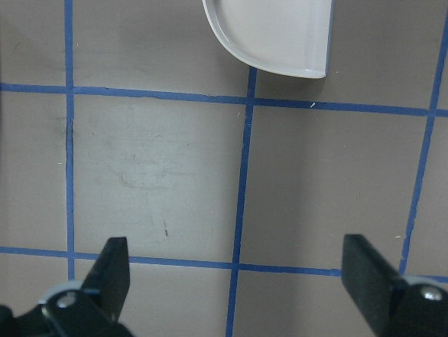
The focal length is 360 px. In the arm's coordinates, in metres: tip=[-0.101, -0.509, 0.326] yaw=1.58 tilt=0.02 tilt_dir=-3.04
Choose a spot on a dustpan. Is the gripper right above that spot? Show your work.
Dustpan: pixel (271, 15)
Where the gripper would land: (224, 137)
Offset right in the picture ≈ 0.060 m
Offset up in the picture ≈ 0.151 m
Picture right, in the arm's axes = (cos(yaw), sin(yaw)) = (cos(1.58), sin(1.58)) = (-0.009, 1.000)
Picture up, in the arm's axes = (-sin(yaw), cos(yaw)) = (-1.000, -0.009)
Move = offset right × picture right + offset up × picture up = 0.060 × (-0.009, 1.000) + 0.151 × (-1.000, -0.009) = (-0.152, 0.059) m
New position = tip + move = (-0.101, -0.509) + (-0.152, 0.059) = (-0.253, -0.450) m
Distance to move = √((-0.152)² + 0.059²) = 0.163 m
Lined up (within 0.02 m)? 0.163 ≥ 0.02, so no
